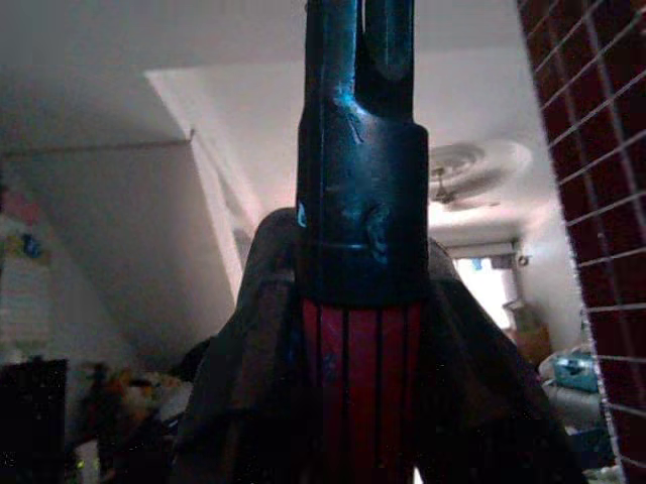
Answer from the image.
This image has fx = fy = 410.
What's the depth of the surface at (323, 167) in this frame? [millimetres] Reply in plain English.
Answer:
Looking through the camera, the surface at (323, 167) is about 64 mm away.
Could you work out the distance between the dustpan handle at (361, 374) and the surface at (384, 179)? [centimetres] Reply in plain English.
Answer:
The real-world distance between the dustpan handle at (361, 374) and the surface at (384, 179) is approximately 3.0 cm.
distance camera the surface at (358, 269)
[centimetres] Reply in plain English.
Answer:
The surface at (358, 269) has a depth from the camera of 6.1 cm.
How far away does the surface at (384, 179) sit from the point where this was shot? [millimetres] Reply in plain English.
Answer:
From where the picture was taken, the surface at (384, 179) is about 60 mm away.
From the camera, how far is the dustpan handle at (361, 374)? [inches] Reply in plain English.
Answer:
Seen from the camera, the dustpan handle at (361, 374) lies at a depth of 2.5 in.
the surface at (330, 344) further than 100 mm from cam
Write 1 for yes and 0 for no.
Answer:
0
